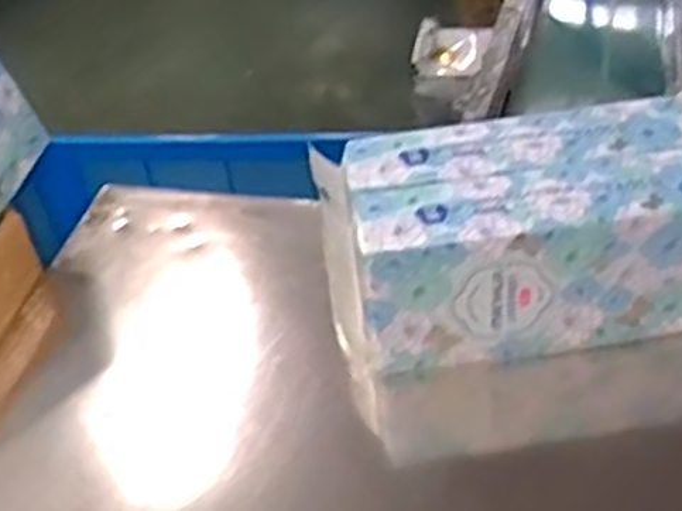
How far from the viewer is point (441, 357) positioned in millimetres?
907

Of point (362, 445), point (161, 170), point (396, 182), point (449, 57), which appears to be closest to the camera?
point (396, 182)

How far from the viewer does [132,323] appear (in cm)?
105.8

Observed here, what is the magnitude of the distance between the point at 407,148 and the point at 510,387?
0.26 m

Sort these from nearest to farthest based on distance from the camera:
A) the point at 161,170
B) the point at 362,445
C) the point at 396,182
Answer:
the point at 396,182, the point at 362,445, the point at 161,170

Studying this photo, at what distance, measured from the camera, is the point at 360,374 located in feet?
3.25

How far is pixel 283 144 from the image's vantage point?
170.5 centimetres

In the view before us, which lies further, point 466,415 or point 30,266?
point 30,266

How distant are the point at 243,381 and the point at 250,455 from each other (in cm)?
8.3

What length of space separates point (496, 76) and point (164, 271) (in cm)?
46.3

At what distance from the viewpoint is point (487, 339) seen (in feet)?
2.95

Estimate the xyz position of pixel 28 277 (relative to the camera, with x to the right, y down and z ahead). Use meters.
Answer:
(-0.352, 0.025, 1.060)

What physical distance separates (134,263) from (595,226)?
0.55 m

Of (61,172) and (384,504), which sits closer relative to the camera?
(384,504)

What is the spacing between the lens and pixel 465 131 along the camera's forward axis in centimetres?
94.0

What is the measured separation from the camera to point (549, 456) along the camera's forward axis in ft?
3.26

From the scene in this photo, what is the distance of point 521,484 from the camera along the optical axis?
0.99 metres

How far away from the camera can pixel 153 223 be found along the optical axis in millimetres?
1134

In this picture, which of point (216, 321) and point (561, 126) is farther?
point (216, 321)

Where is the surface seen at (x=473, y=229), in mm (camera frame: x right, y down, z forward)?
(117, -23, 820)

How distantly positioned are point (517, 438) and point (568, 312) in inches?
6.80

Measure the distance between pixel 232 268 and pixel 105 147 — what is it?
938mm

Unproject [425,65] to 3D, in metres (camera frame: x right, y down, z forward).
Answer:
(0.126, -0.281, 1.384)
